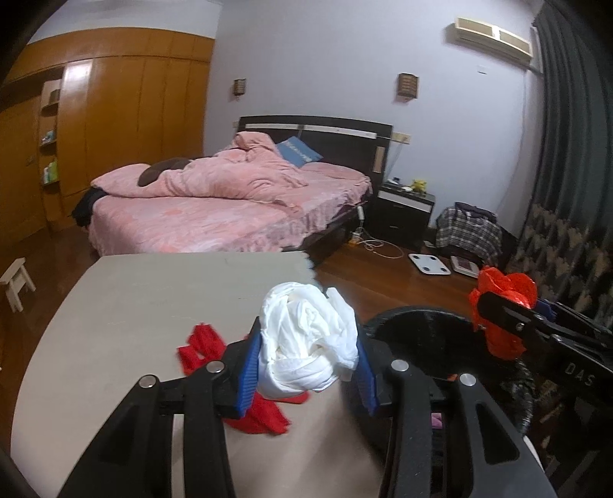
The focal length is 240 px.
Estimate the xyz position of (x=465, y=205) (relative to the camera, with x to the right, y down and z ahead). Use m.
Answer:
(1.406, -0.495, 1.694)

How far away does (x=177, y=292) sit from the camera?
40.4cm

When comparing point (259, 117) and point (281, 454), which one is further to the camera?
point (259, 117)

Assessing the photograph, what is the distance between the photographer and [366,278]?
57.19 inches

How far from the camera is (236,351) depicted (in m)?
0.088

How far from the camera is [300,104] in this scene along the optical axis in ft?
7.181

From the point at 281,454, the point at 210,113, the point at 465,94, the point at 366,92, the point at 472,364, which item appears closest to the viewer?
the point at 281,454

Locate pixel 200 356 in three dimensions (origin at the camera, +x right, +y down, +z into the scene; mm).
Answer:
(-151, 135, 289)

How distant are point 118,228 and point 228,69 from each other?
3.057 metres

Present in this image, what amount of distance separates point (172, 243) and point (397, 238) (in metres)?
1.740

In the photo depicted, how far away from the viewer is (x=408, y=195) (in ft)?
5.631

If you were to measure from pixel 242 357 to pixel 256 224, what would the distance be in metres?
0.862

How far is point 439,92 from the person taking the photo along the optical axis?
58.15 inches

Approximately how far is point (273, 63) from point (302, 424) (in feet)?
10.595

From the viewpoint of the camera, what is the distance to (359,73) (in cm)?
174.7

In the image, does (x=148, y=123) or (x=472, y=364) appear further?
(x=148, y=123)

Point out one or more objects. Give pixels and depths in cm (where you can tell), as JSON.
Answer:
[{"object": "wooden wardrobe", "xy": [115, 114]}, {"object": "dark curtain", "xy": [567, 135]}, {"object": "red bag", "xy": [503, 291]}, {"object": "black bin", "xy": [420, 326], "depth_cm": 40.2}, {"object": "bed", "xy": [229, 198], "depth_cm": 109.7}, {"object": "grey table", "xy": [133, 298], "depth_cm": 36.6}]

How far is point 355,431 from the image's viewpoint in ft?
0.728
